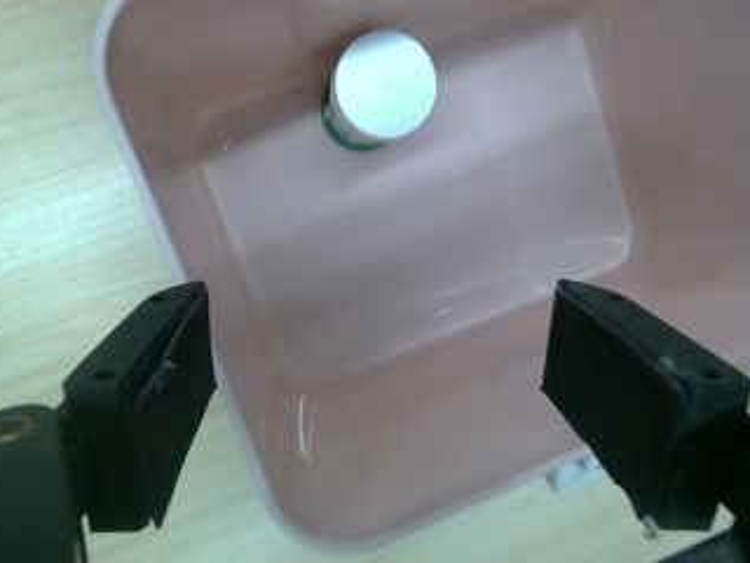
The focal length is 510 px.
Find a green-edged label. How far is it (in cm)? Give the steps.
Position in the image: (380, 83)
Endpoints: (334, 75), (431, 111)
Span in pixels = sqrt((431 - 334)^2 + (111 - 75)^2) = 103 px
Actual span ≈ 4.0 cm
Distance = focal length * actual span / span in pixels = 510 * 4.0 / 103 = 19.8 cm
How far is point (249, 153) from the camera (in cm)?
24.4
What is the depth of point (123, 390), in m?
0.066
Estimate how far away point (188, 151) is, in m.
0.238
